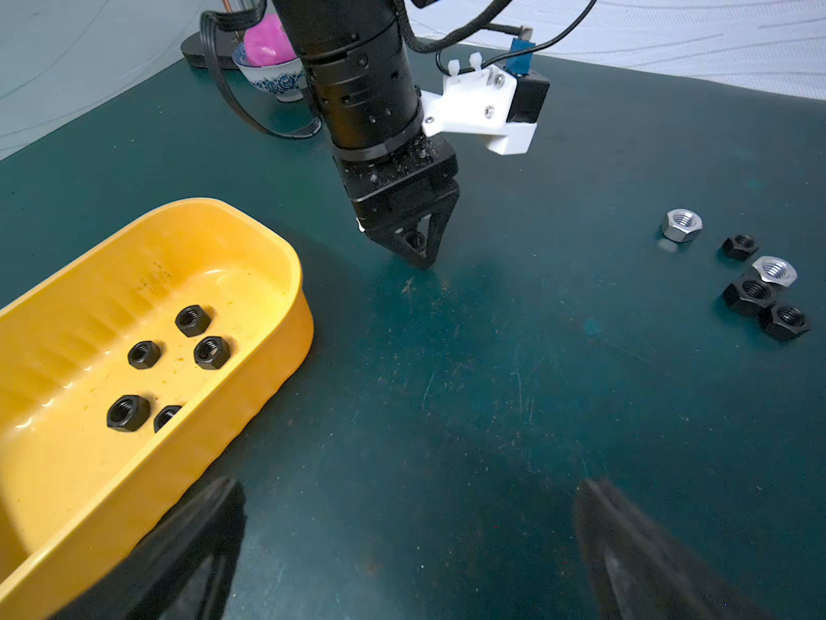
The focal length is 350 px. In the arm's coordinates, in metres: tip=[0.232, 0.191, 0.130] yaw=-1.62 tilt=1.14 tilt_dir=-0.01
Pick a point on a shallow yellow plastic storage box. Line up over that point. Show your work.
Shallow yellow plastic storage box: at (33, 494)
Where the gripper would land: (418, 552)
Error right in the image: about -0.244 m
Error up in the image: about 0.027 m
Image right, in the arm's axes = (cos(yaw), sin(yaw)) = (cos(-1.62), sin(-1.62)) = (-0.049, -0.999)
Image up, in the arm's axes = (-sin(yaw), cos(yaw)) = (0.999, -0.049)
Move = error right * image right + error up * image up = -0.244 * (-0.049, -0.999) + 0.027 * (0.999, -0.049) = (0.039, 0.242) m
Goal = tip + move = (0.232, 0.191) + (0.039, 0.242) = (0.271, 0.433) m
Length of the move = sqrt(0.039^2 + 0.242^2) = 0.245 m
Lined up to begin with (within 0.02 m)? 0.245 >= 0.02, so no
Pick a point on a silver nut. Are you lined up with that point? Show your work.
Silver nut: at (680, 225)
Where the gripper would land: (418, 552)
Error right in the image: about 0.226 m
Error up in the image: about 0.214 m
Image right, in the arm's axes = (cos(yaw), sin(yaw)) = (cos(-1.62), sin(-1.62)) = (-0.049, -0.999)
Image up, in the arm's axes = (-sin(yaw), cos(yaw)) = (0.999, -0.049)
Move = error right * image right + error up * image up = 0.226 * (-0.049, -0.999) + 0.214 * (0.999, -0.049) = (0.203, -0.236) m
Goal = tip + move = (0.232, 0.191) + (0.203, -0.236) = (0.435, -0.045) m
Length of the move = sqrt(0.203^2 + (-0.236)^2) = 0.311 m
Lined up (within 0.02 m)? 0.311 >= 0.02, so no
